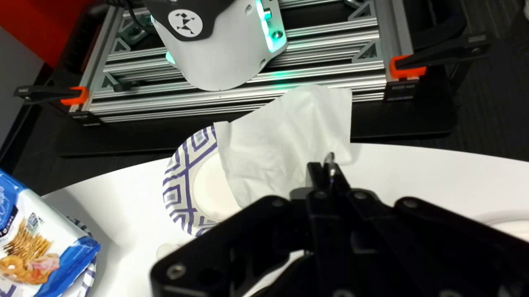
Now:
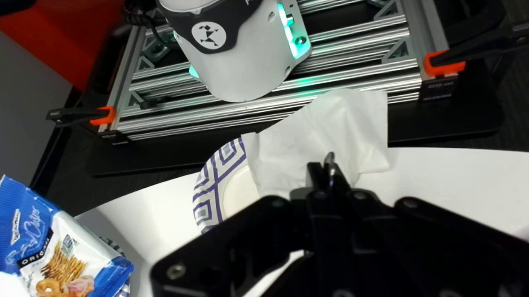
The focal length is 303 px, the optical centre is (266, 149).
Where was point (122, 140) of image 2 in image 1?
[94, 122]
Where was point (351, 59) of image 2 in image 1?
[324, 57]
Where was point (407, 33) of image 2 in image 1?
[377, 35]
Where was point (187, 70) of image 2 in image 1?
[163, 55]
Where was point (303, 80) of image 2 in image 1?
[277, 74]
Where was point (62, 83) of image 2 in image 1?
[33, 60]
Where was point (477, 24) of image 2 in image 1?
[440, 32]
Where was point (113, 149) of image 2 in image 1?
[84, 130]
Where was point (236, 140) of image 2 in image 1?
[209, 128]
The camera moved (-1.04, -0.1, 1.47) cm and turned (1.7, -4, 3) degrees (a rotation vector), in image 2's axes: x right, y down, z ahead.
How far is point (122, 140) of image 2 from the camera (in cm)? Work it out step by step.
Match in image 1: (94, 122)
Lens distortion: small
With the camera's turn undone = (94, 122) rotated by (-1.7, 4, -3) degrees = (120, 140)
Disparity in x = 120 − 122 = -2 px, too small to triangulate
Depth by eye ≈ 48.9 cm
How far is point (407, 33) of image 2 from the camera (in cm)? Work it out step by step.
Match in image 1: (377, 35)
Lens distortion: small
With the camera's turn undone = (377, 35) rotated by (-1.7, 4, -3) degrees = (394, 36)
Disparity in x = 394 − 407 = -13 px
Pixels from centre = 394 − 266 = 128 px
Depth = (focal length × move right − pixels from centre × move ahead) ÷ disparity = (303 × (-1.04) − 128 × 1.47) ÷ (-13) = (-315.12 − 188.16) ÷ (-13) = -503.28 ÷ (-13) = 38.7 cm
